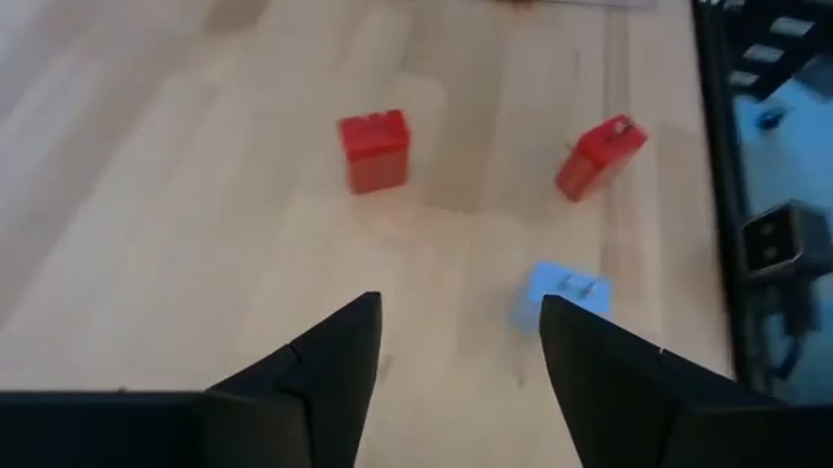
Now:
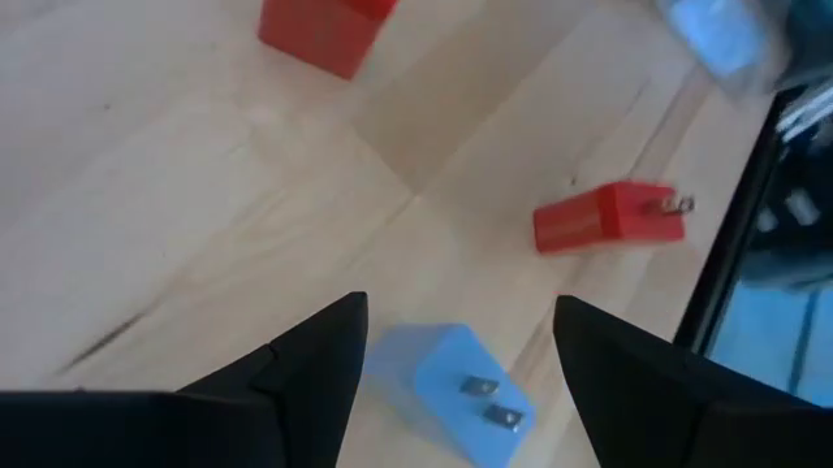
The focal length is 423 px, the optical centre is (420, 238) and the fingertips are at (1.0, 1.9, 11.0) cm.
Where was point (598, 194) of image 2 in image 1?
[577, 149]
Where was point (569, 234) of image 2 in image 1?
[580, 180]
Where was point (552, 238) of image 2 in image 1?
[574, 188]
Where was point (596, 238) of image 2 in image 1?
[595, 173]
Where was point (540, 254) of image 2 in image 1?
[576, 200]
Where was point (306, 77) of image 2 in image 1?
[386, 196]
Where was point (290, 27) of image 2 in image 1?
[367, 178]
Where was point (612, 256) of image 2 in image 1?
[624, 173]
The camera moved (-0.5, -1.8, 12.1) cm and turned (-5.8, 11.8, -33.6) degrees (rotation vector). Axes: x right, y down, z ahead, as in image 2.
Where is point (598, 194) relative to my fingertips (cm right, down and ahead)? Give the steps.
Match in image 1: (577, 149)
Lens distortion: small
Without the rotation = (577, 149) rotated by (5.8, -11.8, 33.6) degrees = (523, 187)
Shift in x = 523 − 598 = -75 px
Pixels from centre = 523 − 420 = 103 px
Depth = (focal length × move right − pixels from centre × move ahead) / shift = (423 × (-0.5) − 103 × 12.1) / (-75) = (-211.5 − 1246.3) / (-75) = -1457.8 / (-75) = 19.4 cm
Right of the camera = (x − centre x) × depth / focal length = (598 − 420) × 19.4 / 423 = 8.2 cm
Down from the camera = (y − centre y) × depth / focal length = (194 − 238) × 19.4 / 423 = -2.0 cm
From the fingertips = (right, down, depth) − fingertips = (8.2, -2.0, 19.4) − (1.0, 1.9, 11.0) = (7.2, -3.9, 8.4) cm
Is that point where the fingertips would close? no
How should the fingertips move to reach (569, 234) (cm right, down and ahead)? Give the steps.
Match in image 1: (580, 180)
Lens distortion: small
Without the rotation = (580, 180) rotated by (5.8, -11.8, 33.6) degrees = (508, 213)
Shift in x = 508 − 569 = -61 px
Pixels from centre = 508 − 420 = 88 px
Depth = (focal length × move right − pixels from centre × move ahead) / shift = (423 × (-0.5) − 88 × 12.1) / (-61) = (-211.5 − 1064.8) / (-61) = -1276.3 / (-61) = 20.9 cm
Right of the camera = (x − centre x) × depth / focal length = (569 − 420) × 20.9 / 423 = 7.4 cm
Down from the camera = (y − centre y) × depth / focal length = (234 − 238) × 20.9 / 423 = -0.2 cm
From the fingertips = (right, down, depth) − fingertips = (7.4, -0.2, 20.9) − (1.0, 1.9, 11.0) = (6.4, -2.1, 9.9) cm
Is that point where the fingertips would close? no
